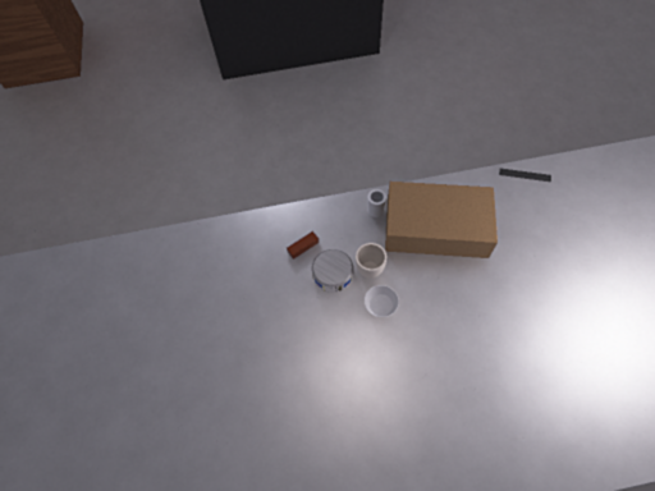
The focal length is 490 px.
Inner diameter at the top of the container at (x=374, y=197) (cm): 2.9
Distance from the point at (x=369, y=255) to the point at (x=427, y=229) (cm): 13.0
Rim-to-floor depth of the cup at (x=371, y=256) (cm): 5.9
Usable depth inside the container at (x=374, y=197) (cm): 5.4
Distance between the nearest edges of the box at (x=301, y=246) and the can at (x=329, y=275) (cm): 3.5
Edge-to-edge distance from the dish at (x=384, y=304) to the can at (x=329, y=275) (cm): 4.3
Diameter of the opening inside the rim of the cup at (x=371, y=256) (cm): 5.4
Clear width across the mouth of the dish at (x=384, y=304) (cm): 6.5
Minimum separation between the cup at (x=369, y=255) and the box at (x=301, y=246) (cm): 9.7
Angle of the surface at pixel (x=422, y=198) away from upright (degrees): 90
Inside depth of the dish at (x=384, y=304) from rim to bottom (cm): 2.2
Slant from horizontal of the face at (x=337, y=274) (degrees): 0
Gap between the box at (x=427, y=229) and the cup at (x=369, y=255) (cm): 2.3
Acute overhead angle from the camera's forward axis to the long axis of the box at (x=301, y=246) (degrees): 58
